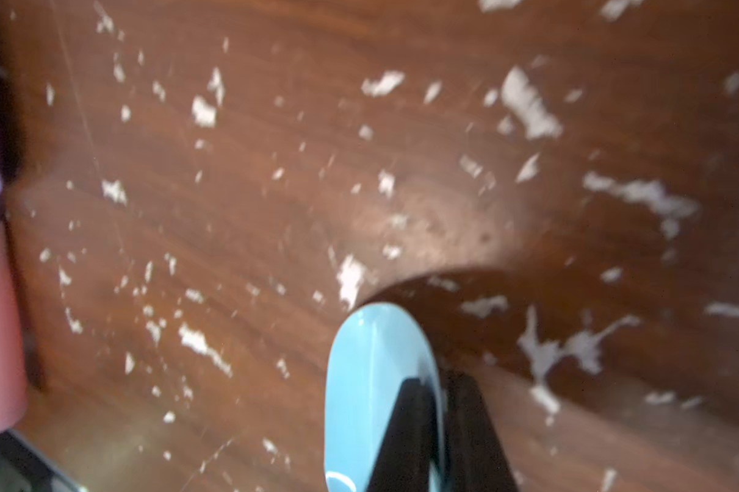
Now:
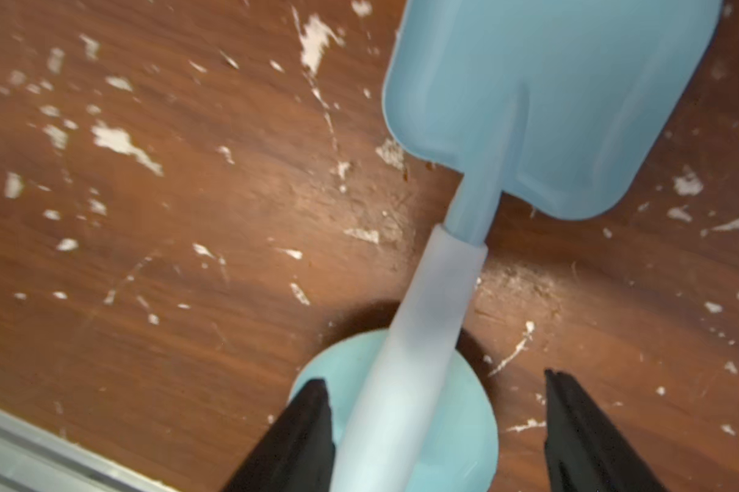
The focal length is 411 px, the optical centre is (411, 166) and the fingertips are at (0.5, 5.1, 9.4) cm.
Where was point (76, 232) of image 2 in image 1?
[174, 409]
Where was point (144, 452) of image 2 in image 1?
out of view
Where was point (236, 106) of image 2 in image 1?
[286, 328]
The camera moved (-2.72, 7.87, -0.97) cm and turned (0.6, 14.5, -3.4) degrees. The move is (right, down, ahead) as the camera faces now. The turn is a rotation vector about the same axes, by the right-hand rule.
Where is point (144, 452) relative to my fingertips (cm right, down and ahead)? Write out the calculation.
In image 1: out of view, so can't triangulate
Depth ≈ 18.3 cm
Right of the camera ≈ -11.9 cm
Down from the camera ≈ 11.9 cm
Offset = (right, down, depth) - fingertips = (-11.9, 11.9, 18.3) - (0.5, 5.1, 9.4) = (-12.4, 6.8, 8.9) cm
Is that point where the fingertips would close? no
